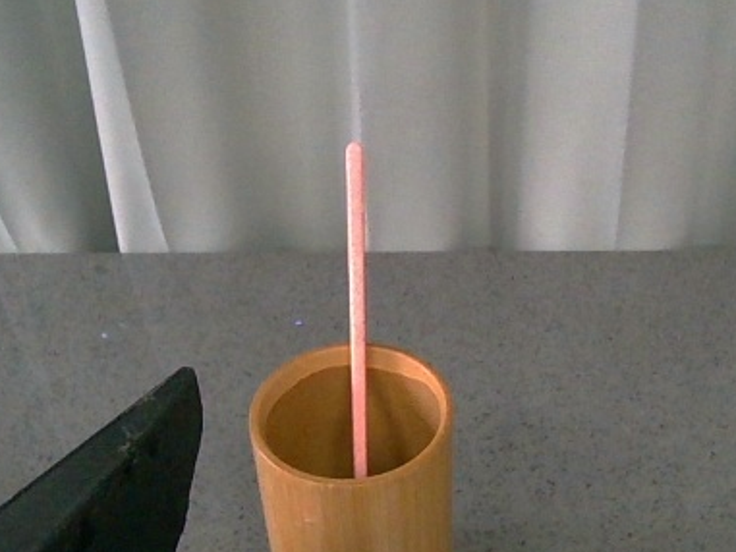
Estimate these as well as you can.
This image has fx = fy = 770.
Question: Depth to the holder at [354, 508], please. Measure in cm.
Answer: 29.3 centimetres.

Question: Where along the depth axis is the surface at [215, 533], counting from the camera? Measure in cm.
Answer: 43.2 centimetres.

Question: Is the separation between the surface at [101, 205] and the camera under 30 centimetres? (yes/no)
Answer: No.

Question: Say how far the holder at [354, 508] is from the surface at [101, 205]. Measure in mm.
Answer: 482 millimetres.

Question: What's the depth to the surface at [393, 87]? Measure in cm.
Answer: 57.4 centimetres.

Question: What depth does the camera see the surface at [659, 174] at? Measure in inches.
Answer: 23.7 inches.

